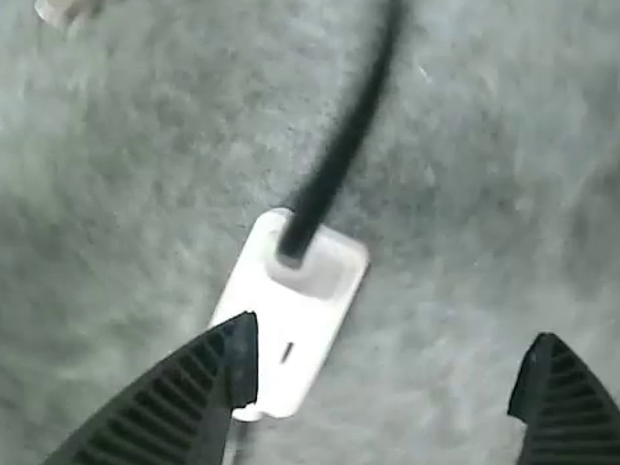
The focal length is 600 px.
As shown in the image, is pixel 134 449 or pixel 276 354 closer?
pixel 134 449

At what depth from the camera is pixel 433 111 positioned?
0.530 feet

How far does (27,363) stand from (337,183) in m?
0.114

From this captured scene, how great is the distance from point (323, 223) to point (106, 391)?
0.286 ft

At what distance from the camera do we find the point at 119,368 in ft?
0.608

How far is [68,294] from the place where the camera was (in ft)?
0.605

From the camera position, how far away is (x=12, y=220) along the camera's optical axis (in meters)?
0.184

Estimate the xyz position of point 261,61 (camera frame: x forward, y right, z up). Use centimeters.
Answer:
(16.7, -1.3, 4.7)

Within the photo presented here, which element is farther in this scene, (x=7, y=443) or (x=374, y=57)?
(x=7, y=443)

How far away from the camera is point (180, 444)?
9.1 cm

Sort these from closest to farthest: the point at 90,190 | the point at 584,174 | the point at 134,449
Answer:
1. the point at 134,449
2. the point at 584,174
3. the point at 90,190

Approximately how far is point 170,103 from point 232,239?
0.042 meters

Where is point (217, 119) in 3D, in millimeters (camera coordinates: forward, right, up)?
(170, -26, 32)

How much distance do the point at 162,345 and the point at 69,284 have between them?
34 millimetres

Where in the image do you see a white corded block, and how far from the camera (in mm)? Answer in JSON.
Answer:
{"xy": [304, 298], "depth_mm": 166}

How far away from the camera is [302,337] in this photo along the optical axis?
0.557 ft

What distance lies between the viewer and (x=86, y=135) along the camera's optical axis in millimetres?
177

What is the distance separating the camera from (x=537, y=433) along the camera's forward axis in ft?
0.308
